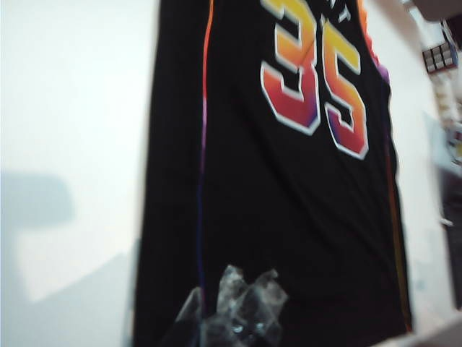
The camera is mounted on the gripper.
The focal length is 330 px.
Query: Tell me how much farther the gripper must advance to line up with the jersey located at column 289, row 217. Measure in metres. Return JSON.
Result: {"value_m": 0.174}
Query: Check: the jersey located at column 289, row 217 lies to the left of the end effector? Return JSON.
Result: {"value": false}
